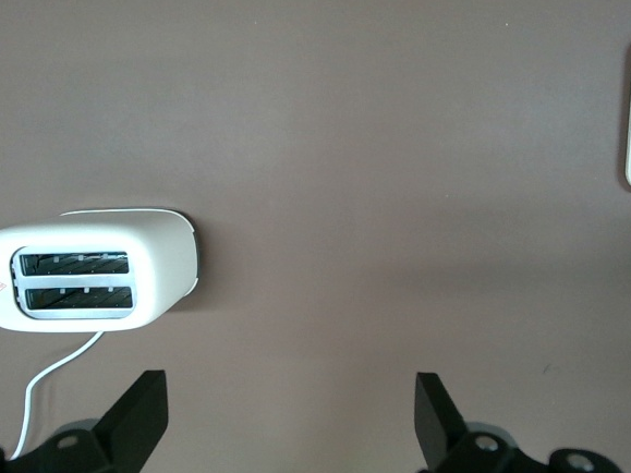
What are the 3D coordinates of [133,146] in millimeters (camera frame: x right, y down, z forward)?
(-268, -132, 620)

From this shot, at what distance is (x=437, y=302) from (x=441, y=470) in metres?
0.58

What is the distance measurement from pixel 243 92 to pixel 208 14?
0.12m

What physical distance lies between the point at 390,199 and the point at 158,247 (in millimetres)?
327

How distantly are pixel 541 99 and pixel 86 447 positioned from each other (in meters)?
0.66

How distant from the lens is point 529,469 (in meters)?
0.10

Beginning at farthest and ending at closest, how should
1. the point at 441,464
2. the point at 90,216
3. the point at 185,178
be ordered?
the point at 185,178 → the point at 90,216 → the point at 441,464

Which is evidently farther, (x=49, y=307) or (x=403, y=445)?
(x=403, y=445)

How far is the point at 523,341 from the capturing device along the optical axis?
0.65 metres

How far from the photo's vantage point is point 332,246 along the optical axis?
0.64 meters

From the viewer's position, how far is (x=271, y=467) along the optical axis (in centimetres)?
69.7

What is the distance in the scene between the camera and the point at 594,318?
0.64 m

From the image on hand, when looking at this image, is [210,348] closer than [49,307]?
No

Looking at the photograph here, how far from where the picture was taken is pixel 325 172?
0.62 meters

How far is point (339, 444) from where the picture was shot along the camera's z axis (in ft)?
2.25

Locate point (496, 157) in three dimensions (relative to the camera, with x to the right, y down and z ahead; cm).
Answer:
(26.1, -11.4, 60.7)

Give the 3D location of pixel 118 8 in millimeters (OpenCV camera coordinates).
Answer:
(-277, -320, 589)

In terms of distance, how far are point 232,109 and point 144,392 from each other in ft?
1.75

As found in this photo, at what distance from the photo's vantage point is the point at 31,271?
0.51 meters

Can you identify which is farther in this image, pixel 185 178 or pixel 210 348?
pixel 210 348

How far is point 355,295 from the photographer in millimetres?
646

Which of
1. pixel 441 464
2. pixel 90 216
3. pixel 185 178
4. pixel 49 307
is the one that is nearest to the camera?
pixel 441 464

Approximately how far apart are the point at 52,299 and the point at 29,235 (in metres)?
0.10
